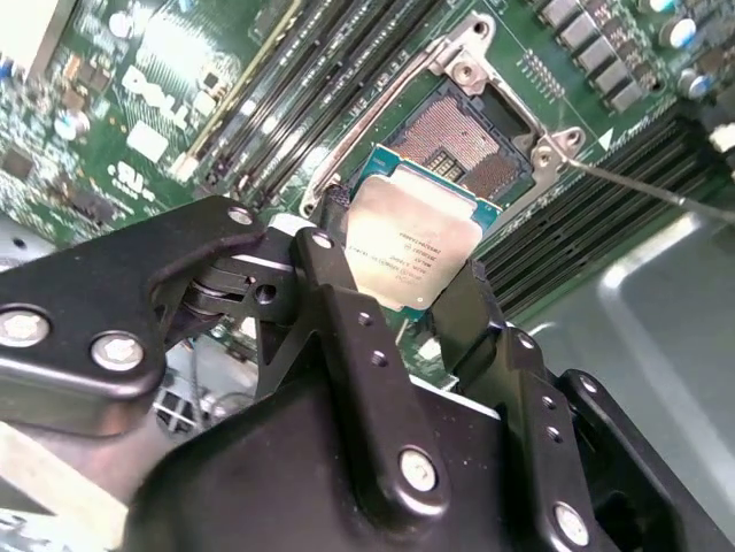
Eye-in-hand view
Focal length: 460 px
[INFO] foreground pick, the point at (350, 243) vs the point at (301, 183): The point at (350, 243).
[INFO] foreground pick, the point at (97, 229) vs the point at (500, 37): The point at (500, 37).
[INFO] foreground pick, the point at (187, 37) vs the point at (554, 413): The point at (554, 413).
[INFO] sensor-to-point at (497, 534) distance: 0.067 metres.
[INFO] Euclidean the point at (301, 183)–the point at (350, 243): 0.053 metres.
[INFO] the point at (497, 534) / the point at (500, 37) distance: 0.152 metres.
